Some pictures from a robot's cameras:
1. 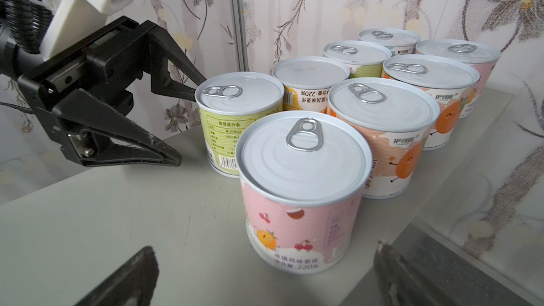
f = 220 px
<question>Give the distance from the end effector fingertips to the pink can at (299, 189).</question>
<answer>1.3 in</answer>
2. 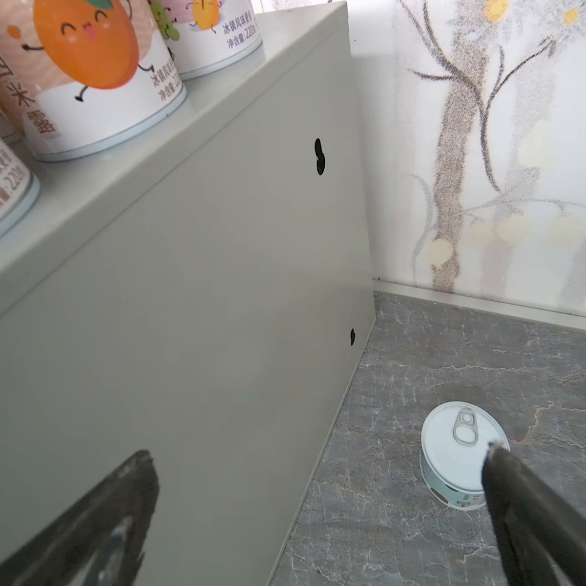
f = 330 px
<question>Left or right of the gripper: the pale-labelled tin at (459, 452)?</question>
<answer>right</answer>
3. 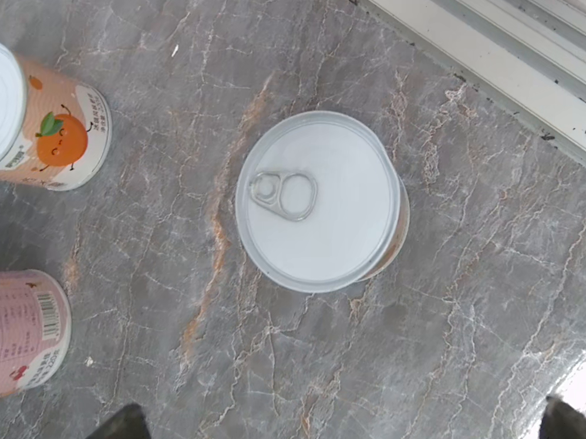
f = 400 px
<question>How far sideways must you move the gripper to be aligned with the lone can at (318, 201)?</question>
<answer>left 0.4 in</answer>
